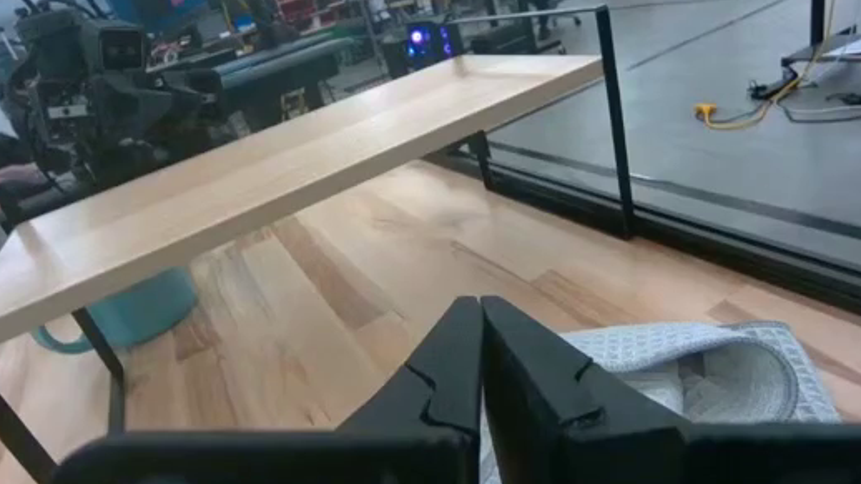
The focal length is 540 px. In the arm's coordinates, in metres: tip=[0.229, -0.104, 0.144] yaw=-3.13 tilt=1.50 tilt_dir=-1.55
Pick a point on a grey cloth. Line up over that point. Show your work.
Grey cloth: at (728, 375)
Spot straight below the gripper: below the image
Offset right in the image ≈ 0.105 m
Offset up in the image ≈ 0.109 m
Image right, in the arm's axes = (cos(yaw), sin(yaw)) = (cos(-3.13), sin(-3.13)) = (-1.000, -0.012)
Image up, in the arm's axes = (-sin(yaw), cos(yaw)) = (0.012, -1.000)
Move = offset right × image right + offset up × image up = 0.105 × (-1.000, -0.012) + 0.109 × (0.012, -1.000) = (-0.104, -0.110) m
New position = tip + move = (0.229, -0.104) + (-0.104, -0.110) = (0.125, -0.214) m
Length of the move = √((-0.104)² + (-0.110)²) = 0.151 m
Lined up before the move (within 0.02 m)? 0.151 ≥ 0.02, so no
